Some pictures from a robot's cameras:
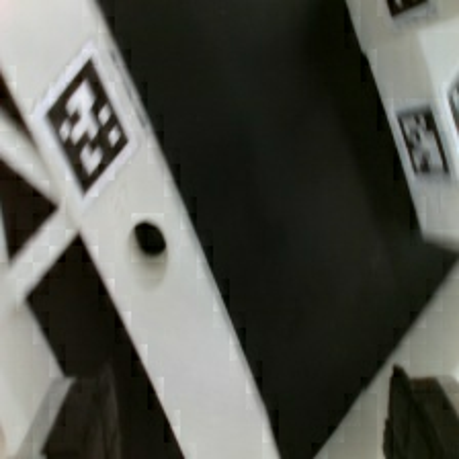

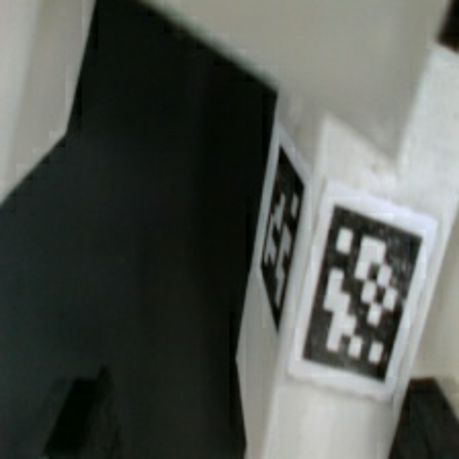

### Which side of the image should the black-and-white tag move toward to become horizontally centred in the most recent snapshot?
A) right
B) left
B) left

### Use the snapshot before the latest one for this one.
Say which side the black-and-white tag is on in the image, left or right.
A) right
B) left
A) right

